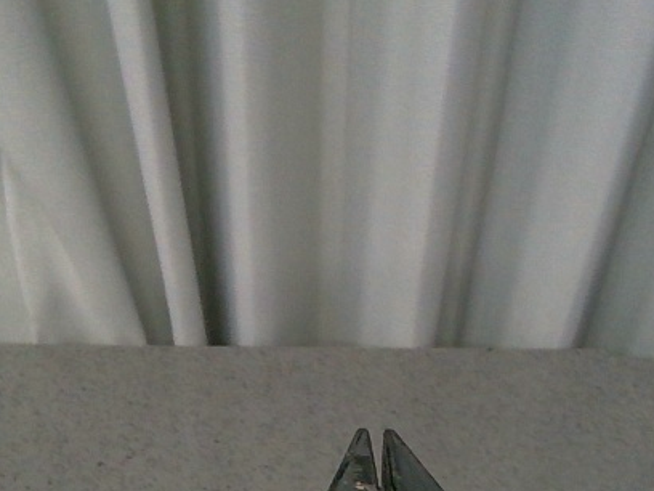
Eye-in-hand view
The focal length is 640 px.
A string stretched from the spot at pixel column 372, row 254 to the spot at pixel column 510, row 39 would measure 0.198 metres.
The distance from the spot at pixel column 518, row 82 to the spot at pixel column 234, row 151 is 0.227 metres.
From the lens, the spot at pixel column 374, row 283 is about 0.564 metres away.
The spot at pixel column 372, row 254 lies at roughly 0.553 metres from the camera.
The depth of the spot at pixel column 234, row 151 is 0.477 metres.
